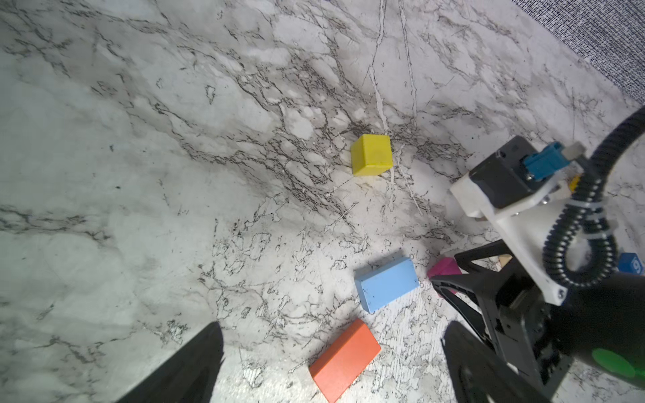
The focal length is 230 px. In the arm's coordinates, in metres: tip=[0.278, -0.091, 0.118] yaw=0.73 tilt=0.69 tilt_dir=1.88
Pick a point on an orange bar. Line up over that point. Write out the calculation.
Orange bar: at (343, 359)
Where the gripper would land: (287, 288)
Offset right in the picture ~ 0.047 m
Offset up in the picture ~ -0.054 m
Picture right, in the arm's axes = (cos(yaw), sin(yaw)) = (cos(0.73), sin(0.73)) = (0.745, 0.667)
Picture up, in the arm's axes = (-sin(yaw), cos(yaw)) = (-0.667, 0.745)
Move = offset right * picture right + offset up * picture up = 0.047 * (0.745, 0.667) + (-0.054) * (-0.667, 0.745) = (0.071, -0.009) m
New position = tip + move = (0.278, -0.091) + (0.071, -0.009) = (0.349, -0.100) m
Distance to move = sqrt(0.071**2 + (-0.009)**2) = 0.072 m
Lined up before moving (within 0.02 m)? 0.072 >= 0.02, so no
